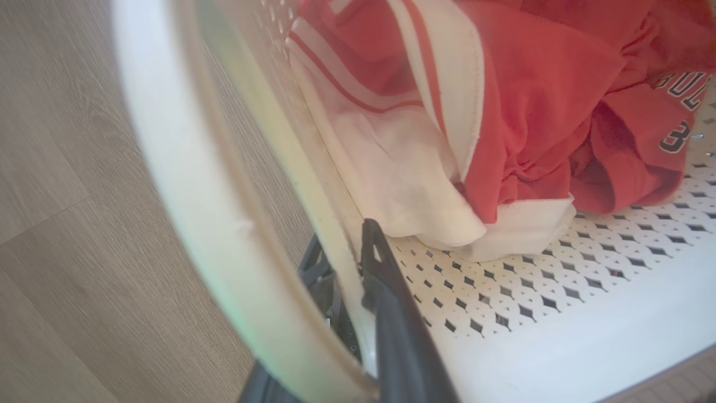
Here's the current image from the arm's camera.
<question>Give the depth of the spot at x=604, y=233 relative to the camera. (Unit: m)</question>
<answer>0.151 meters</answer>
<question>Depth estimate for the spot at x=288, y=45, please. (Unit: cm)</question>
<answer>13.4 centimeters</answer>
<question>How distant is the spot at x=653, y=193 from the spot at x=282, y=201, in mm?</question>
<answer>360 millimeters</answer>
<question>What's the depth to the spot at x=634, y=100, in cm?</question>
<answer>14.1 centimeters</answer>
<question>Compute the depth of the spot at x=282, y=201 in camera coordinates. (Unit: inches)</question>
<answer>15.1 inches</answer>
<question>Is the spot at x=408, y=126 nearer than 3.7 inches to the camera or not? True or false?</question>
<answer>false</answer>
